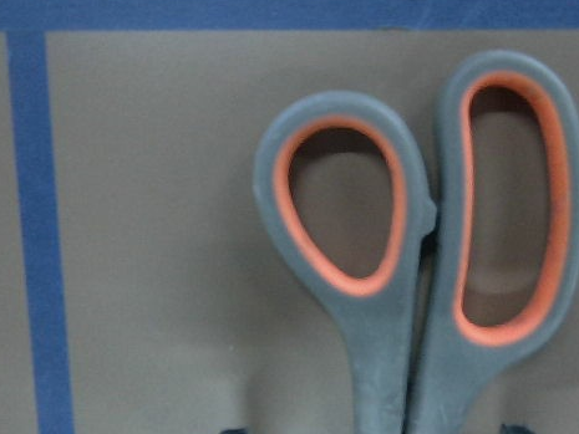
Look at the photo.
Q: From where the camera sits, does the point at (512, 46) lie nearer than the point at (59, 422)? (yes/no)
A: Yes.
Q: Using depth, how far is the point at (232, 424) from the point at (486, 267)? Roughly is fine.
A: 0.08 metres.
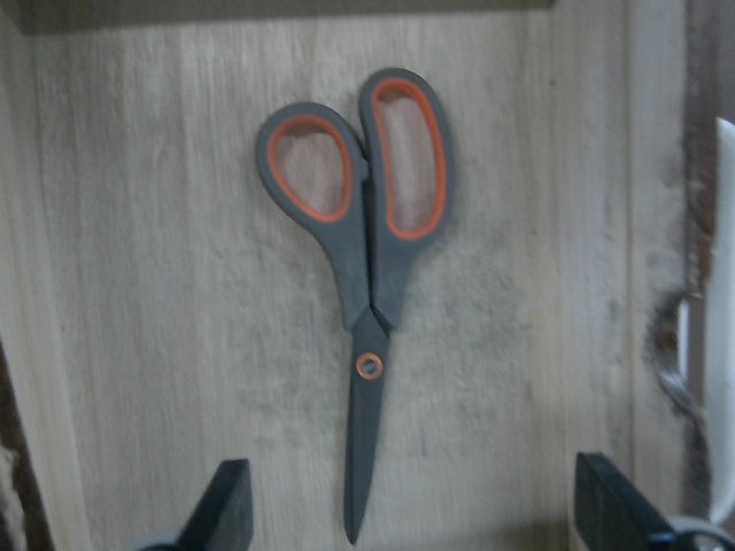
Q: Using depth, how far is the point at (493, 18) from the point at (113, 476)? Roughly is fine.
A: 0.24 metres.
